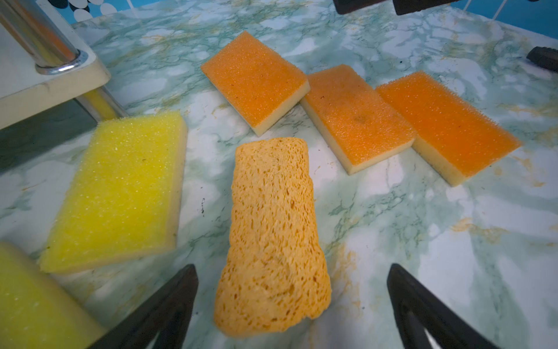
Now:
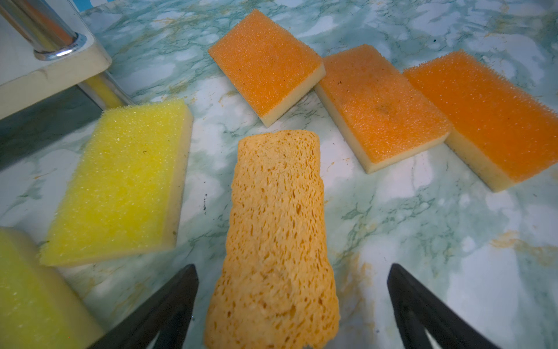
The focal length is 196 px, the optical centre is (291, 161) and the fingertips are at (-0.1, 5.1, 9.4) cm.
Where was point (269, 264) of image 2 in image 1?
[269, 252]
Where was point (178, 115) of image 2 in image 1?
[175, 126]
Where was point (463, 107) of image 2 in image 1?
[425, 117]
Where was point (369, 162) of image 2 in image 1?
[350, 164]
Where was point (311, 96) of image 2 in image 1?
[297, 109]
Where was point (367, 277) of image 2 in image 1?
[353, 263]
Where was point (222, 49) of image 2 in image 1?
[215, 66]
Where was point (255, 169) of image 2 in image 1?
[252, 172]
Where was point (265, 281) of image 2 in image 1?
[266, 267]
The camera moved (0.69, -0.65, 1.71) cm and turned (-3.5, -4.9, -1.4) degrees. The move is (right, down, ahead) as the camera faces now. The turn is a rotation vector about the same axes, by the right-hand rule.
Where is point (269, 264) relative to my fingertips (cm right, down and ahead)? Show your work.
In image 1: (269, 252)
Lens distortion: small
Without the rotation = (269, 252) rotated by (3.5, 4.9, 1.4) degrees = (284, 237)
Disparity in y = 237 − 264 = -27 px
Pixels from centre = 237 − 161 = 76 px
Depth = (focal length × move down − pixels from centre × move ahead) ÷ disparity = (196 × (-0.65) − 76 × 1.71) ÷ (-27) = (-127.4 − 129.96) ÷ (-27) = -257.36 ÷ (-27) = 9.5 cm
Right of the camera ≈ -1.1 cm
Down from the camera ≈ 4.7 cm
Offset = (right, down, depth) − fingertips = (-1.1, 4.7, 9.5) − (-0.1, 5.1, 9.4) = (-1.0, -0.4, 0.1) cm
Between the fingers? yes
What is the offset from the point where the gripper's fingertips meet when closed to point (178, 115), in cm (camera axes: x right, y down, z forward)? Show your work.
In image 1: (175, 126)
Lens distortion: small
Without the rotation = (175, 126) rotated by (3.5, 4.9, 1.4) degrees = (196, 113)
Disparity in x = 196 − 178 = 18 px
Pixels from centre = 196 − 291 = -95 px
Depth = (focal length × move right − pixels from centre × move ahead) ÷ disparity = (196 × 0.69 − (-95) × 1.71) ÷ 18 = (135.24 − (-162.45)) ÷ 18 = 297.69 ÷ 18 = 16.5 cm
Right of the camera ≈ -9.6 cm
Down from the camera ≈ -3.6 cm
Offset = (right, down, depth) − fingertips = (-9.6, -3.6, 16.5) − (-0.1, 5.1, 9.4) = (-9.5, -8.7, 7.1) cm
Between the fingers? no
